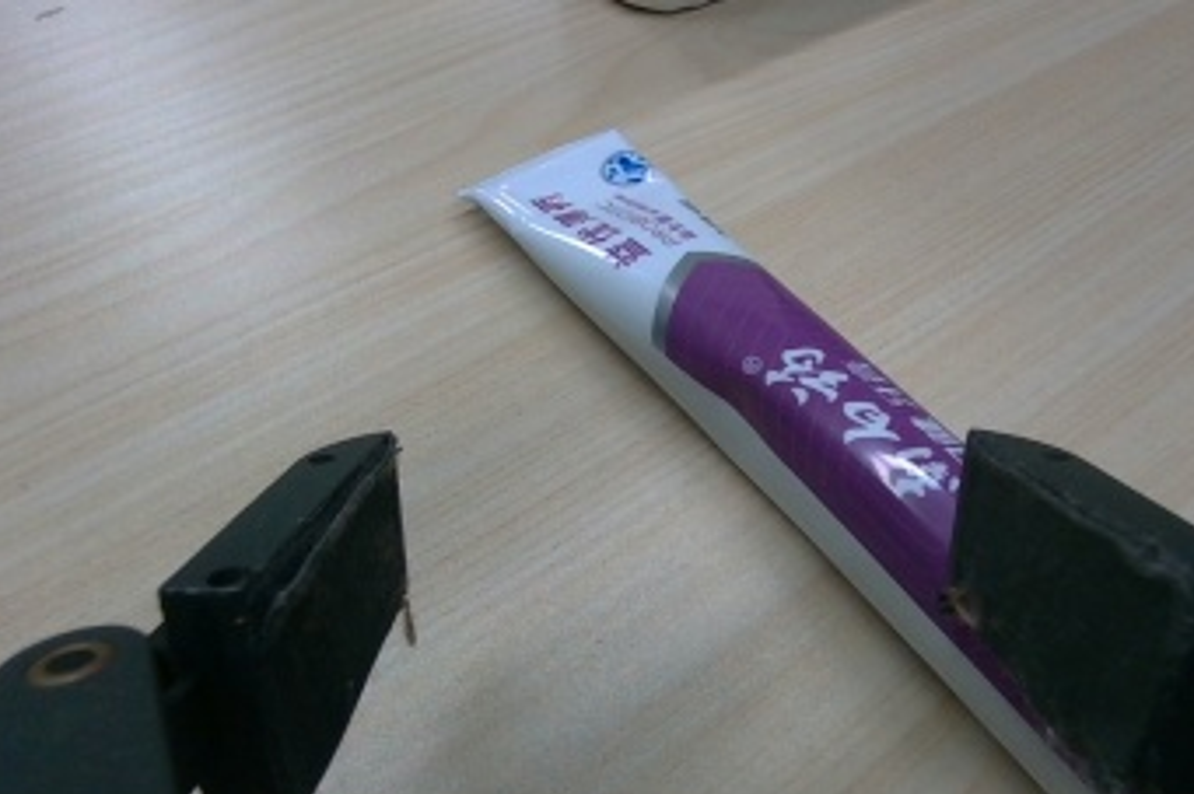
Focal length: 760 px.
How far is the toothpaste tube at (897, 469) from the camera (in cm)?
12.7
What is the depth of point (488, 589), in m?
0.13
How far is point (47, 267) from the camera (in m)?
0.18
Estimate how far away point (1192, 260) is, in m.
0.18
